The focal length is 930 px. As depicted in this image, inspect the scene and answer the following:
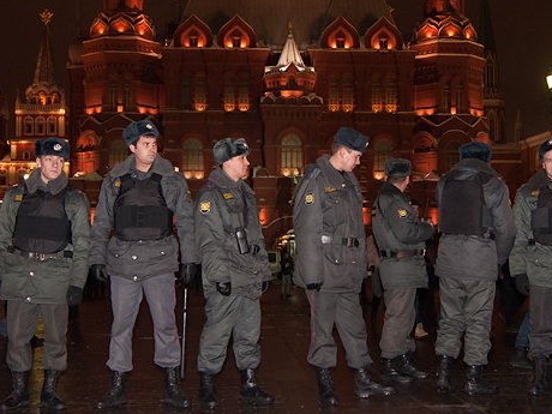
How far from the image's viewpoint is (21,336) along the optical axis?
26.0 feet

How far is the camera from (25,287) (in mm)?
7821

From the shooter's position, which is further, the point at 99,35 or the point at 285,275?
the point at 99,35

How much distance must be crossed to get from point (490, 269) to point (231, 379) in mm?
2836

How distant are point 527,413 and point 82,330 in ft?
29.3

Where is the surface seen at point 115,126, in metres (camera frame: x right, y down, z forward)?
(-11.24, -5.65, 65.25)

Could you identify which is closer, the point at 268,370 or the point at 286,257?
the point at 268,370

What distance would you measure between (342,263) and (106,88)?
60.3 metres

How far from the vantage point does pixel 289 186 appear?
2431 inches

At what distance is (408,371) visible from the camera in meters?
9.51

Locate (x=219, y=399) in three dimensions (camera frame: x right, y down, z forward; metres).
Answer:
(-0.50, 1.69, 8.20)

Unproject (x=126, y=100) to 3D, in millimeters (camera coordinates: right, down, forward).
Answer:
(-10640, -7616, 66223)

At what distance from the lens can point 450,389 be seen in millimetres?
8576

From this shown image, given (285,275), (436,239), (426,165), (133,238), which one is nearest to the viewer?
(133,238)

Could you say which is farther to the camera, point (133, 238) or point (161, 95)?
point (161, 95)

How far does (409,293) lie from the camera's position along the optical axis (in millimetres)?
9094

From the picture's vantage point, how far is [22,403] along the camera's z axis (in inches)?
312

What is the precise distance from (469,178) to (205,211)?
96.2 inches

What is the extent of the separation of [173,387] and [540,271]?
3413 mm

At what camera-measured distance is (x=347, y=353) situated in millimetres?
8292

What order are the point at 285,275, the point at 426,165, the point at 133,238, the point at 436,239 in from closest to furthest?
the point at 133,238 → the point at 436,239 → the point at 285,275 → the point at 426,165

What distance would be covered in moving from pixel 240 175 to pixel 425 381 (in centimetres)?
283

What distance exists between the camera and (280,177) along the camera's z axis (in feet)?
202
